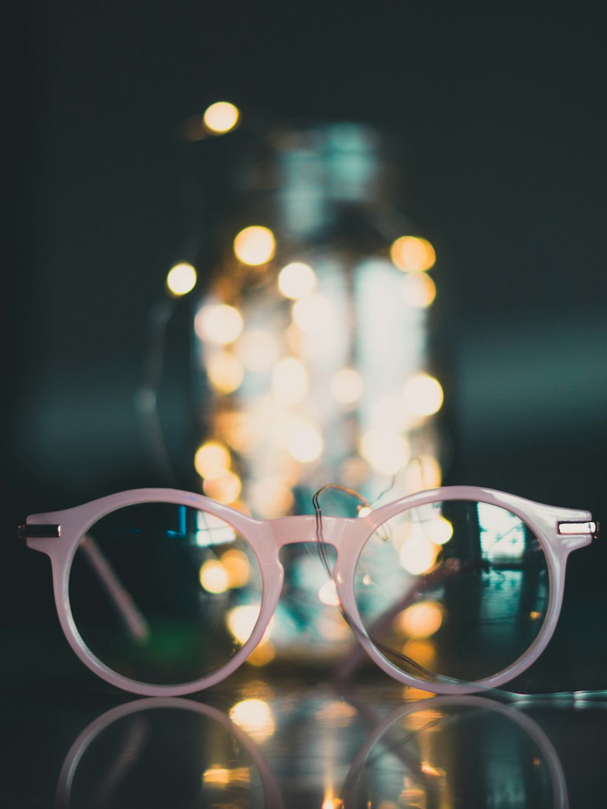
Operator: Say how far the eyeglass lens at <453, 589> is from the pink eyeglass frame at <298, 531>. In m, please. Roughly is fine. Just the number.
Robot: 0.04
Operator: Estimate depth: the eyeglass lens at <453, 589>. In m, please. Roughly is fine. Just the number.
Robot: 0.27
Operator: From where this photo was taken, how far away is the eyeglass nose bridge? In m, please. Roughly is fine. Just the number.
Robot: 0.27
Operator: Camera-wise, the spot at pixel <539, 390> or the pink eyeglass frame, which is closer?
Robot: pink eyeglass frame
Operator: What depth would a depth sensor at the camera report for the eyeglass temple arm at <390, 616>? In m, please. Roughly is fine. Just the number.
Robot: 0.27
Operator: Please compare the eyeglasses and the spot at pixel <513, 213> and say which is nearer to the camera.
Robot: eyeglasses
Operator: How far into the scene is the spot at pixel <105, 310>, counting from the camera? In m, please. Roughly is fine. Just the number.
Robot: 0.35
